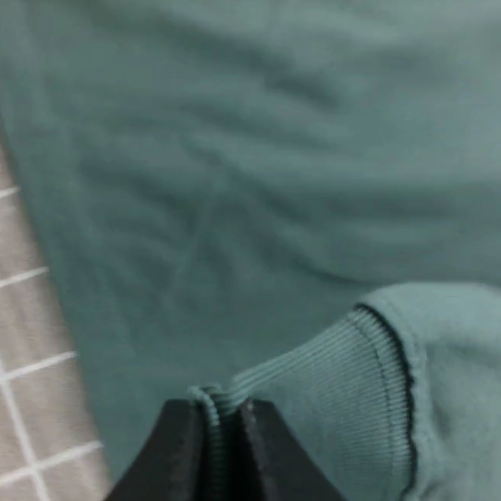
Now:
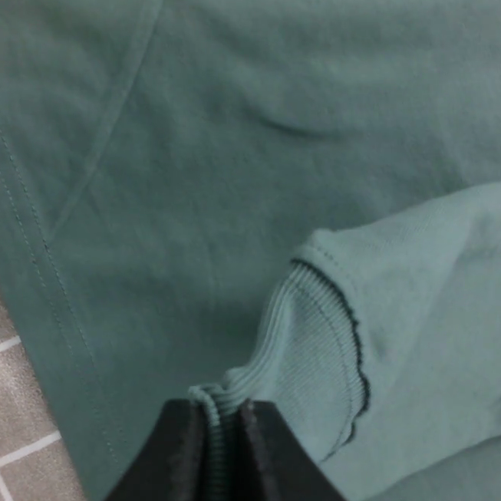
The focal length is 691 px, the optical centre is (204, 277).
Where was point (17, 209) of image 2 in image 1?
[105, 331]
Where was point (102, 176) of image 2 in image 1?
[175, 307]
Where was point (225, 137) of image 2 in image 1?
[277, 281]
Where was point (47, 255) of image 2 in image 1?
[126, 370]
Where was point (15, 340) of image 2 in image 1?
[97, 444]
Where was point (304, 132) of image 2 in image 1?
[343, 280]
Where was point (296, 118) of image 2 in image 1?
[336, 268]
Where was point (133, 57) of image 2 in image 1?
[206, 217]
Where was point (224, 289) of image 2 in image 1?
hidden
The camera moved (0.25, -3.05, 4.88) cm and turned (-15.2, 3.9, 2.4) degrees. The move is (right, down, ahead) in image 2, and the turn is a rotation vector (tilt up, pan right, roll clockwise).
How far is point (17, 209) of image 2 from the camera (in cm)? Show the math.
Match in image 1: (105, 331)
Lens distortion: small
Without the rotation = (105, 331) rotated by (15.2, -3.9, -2.4) degrees = (53, 151)
Disparity in y = 151 - 209 = -58 px
Pixels from centre = 151 - 277 = -126 px
Depth = (focal length × move down - pixels from centre × move ahead) / disparity = (691 × (-3.05) - (-126) × 4.88) / (-58) = (-2107.55 - (-614.88)) / (-58) = -1492.67 / (-58) = 25.7 cm
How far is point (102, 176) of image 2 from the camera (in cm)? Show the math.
Match in image 1: (175, 307)
Lens distortion: small
Without the rotation = (175, 307) rotated by (15.2, -3.9, -2.4) degrees = (124, 123)
Disparity in y = 123 - 176 = -53 px
Pixels from centre = 123 - 277 = -154 px
Depth = (focal length × move down - pixels from centre × move ahead) / disparity = (691 × (-3.05) - (-154) × 4.88) / (-53) = (-2107.55 - (-751.52)) / (-53) = -1356.03 / (-53) = 25.6 cm
